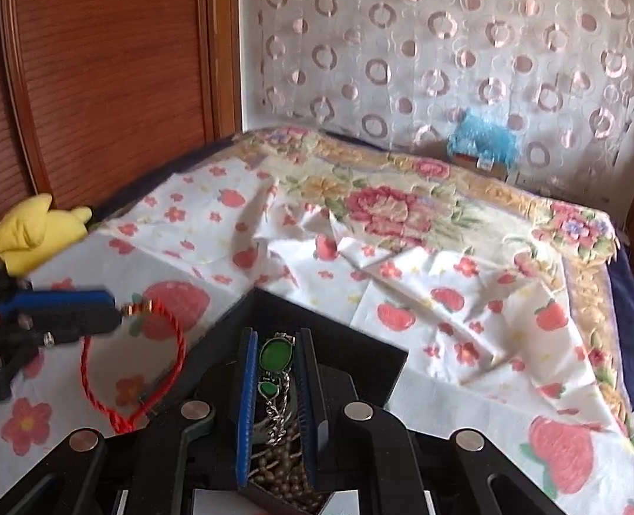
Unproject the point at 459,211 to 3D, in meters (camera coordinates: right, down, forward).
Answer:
(0.438, -0.137, 1.043)

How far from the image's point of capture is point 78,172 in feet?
2.637

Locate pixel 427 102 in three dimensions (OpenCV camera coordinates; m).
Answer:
(0.611, -0.820, 1.756)

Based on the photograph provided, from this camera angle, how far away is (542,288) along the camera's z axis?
2.187ft

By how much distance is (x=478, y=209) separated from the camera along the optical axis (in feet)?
3.469

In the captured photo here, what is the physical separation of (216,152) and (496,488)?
4.084 feet

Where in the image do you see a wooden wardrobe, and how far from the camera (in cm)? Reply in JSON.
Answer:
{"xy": [43, 32], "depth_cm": 54.4}

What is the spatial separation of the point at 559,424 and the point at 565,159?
5.965 feet

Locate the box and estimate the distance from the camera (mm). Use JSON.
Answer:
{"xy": [366, 355], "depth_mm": 242}

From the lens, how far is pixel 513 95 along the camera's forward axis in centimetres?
153.8

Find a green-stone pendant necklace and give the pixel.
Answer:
(276, 355)

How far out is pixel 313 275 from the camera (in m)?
0.768

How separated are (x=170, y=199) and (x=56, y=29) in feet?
1.826

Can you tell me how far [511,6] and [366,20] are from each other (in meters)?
0.787

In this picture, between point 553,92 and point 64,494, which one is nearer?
point 64,494

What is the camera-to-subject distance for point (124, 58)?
808 millimetres

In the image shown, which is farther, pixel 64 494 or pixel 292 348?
pixel 292 348

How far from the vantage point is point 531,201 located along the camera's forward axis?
108.9 cm

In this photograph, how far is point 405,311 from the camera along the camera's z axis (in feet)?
2.316

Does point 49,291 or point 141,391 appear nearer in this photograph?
point 49,291
